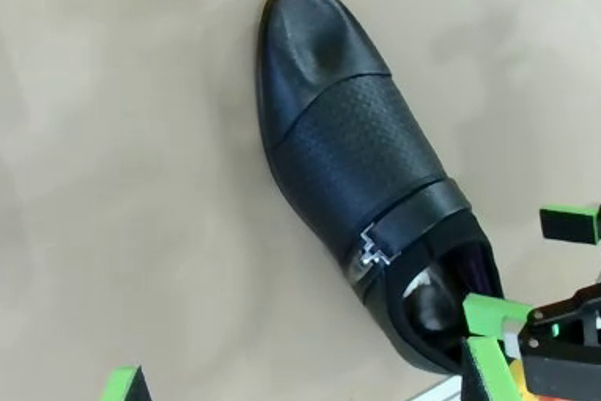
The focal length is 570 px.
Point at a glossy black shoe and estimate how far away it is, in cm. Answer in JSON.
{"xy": [353, 161], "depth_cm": 32.2}
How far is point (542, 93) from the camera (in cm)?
42.3
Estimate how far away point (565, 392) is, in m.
0.240
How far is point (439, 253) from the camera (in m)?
0.317
